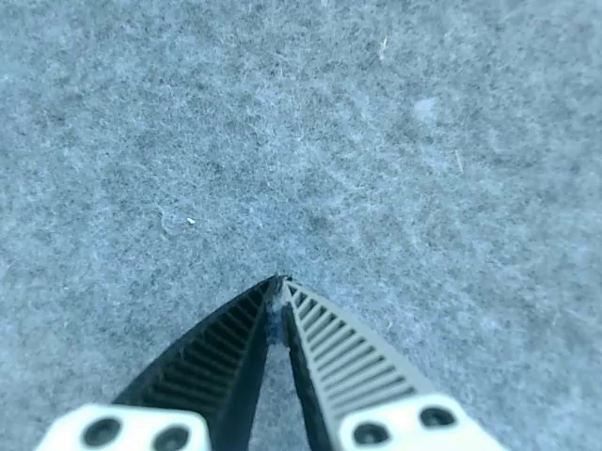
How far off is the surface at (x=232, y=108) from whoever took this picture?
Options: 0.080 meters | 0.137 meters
0.137 meters
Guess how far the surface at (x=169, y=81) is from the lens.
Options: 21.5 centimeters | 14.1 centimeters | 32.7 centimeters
14.1 centimeters
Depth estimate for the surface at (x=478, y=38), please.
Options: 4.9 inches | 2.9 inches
4.9 inches
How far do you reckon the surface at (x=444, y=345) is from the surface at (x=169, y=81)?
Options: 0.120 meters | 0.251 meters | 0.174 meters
0.120 meters
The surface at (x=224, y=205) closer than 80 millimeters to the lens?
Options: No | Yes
No
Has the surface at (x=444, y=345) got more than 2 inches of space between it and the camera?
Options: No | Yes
Yes
